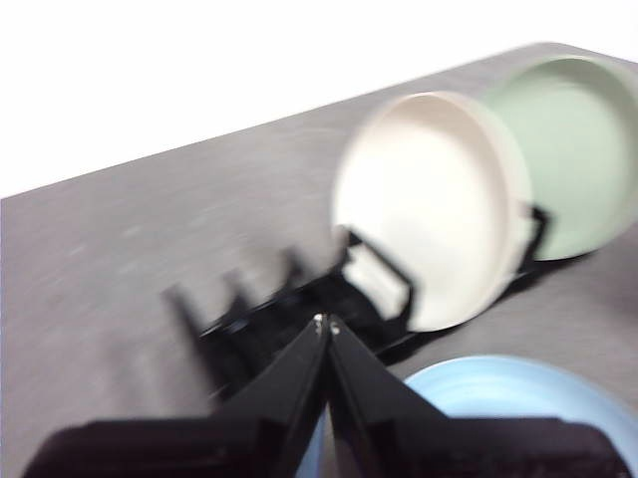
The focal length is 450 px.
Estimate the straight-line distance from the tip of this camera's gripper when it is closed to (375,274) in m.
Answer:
0.298

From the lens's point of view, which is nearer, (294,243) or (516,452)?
(516,452)

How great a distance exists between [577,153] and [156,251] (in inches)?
18.55

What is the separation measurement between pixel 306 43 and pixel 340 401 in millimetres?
791

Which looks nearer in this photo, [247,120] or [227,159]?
[227,159]

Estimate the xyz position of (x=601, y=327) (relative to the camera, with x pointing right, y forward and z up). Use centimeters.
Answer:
(24.5, 40.6, -7.8)

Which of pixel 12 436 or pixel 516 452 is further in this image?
pixel 12 436

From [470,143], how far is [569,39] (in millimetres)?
928

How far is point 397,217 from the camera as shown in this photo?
1.361 ft

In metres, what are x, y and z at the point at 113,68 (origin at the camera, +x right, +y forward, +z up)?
(-0.312, 0.666, 0.251)

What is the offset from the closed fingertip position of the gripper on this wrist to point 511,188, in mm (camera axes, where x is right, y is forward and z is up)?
(126, 176, 62)

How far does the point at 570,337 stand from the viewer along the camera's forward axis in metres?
0.401

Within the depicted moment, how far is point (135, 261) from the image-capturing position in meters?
0.540

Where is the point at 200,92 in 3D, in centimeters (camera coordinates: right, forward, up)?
(-20.7, 74.7, 24.3)

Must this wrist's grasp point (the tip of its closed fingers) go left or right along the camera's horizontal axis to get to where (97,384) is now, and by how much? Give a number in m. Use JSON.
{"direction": "left", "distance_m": 0.204}

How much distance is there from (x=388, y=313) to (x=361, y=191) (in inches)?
4.87

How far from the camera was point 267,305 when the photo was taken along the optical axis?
43.7 cm

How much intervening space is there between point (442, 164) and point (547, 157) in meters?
0.146

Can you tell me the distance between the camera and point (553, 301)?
0.435 m

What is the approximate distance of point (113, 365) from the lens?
16.51 inches

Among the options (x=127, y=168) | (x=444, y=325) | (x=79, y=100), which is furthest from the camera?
(x=127, y=168)

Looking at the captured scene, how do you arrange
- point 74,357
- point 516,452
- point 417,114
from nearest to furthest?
1. point 516,452
2. point 417,114
3. point 74,357

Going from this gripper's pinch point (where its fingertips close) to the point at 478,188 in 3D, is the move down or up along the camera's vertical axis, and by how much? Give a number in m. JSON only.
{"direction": "up", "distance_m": 0.066}

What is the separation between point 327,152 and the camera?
715 millimetres

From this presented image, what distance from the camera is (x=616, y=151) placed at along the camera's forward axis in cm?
40.4

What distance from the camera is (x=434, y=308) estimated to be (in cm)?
36.8

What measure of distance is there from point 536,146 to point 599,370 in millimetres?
223
